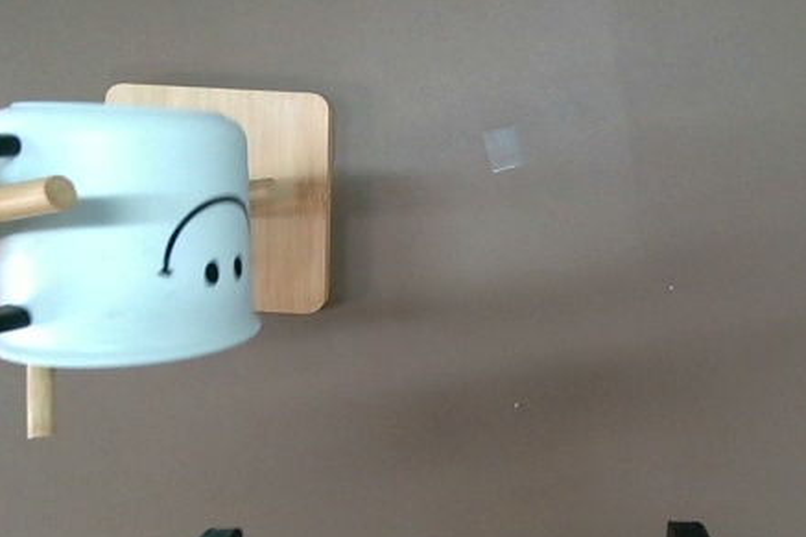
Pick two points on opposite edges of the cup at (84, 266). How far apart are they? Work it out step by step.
Actual span: about 8.4 cm
Endpoints: (84, 104), (84, 366)
Apparent span = 366 - 104 = 262 px
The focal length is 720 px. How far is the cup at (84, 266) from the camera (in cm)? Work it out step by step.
Distance from the camera = focal length * actual span / apparent span = 720 * 8.4 / 262 = 23.1 cm
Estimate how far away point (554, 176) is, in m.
0.525
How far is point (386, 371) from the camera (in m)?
0.544
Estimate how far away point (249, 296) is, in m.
0.261
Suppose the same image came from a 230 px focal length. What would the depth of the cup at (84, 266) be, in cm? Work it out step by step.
Distance from the camera = focal length * actual span / apparent span = 230 * 8.4 / 262 = 7.4 cm
